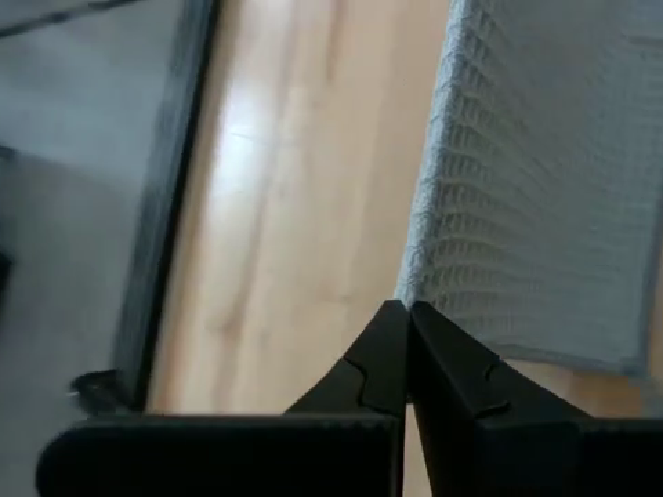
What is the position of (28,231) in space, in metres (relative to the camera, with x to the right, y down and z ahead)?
(-1.561, -0.088, 2.425)

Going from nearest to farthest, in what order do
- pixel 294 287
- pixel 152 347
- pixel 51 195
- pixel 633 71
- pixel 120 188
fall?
1. pixel 633 71
2. pixel 294 287
3. pixel 152 347
4. pixel 120 188
5. pixel 51 195

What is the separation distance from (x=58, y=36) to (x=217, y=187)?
2.738 meters

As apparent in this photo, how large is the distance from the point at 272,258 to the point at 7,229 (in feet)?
9.115

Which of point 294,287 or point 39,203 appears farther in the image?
point 39,203

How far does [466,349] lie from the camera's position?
0.250ft

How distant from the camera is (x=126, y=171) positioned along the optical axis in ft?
6.561

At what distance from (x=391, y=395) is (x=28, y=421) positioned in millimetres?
2687

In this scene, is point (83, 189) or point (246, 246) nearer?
point (246, 246)

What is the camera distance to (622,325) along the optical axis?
20.6 cm

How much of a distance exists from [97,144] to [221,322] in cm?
211.3

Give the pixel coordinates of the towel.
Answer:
(557, 180)

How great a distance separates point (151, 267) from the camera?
1.378 ft

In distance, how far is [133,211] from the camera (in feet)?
6.363

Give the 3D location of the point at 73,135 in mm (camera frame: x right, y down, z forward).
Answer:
(-1257, -551, 2288)

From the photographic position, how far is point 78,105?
7.542ft

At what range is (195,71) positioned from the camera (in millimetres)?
436

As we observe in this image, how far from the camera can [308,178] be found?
0.347m
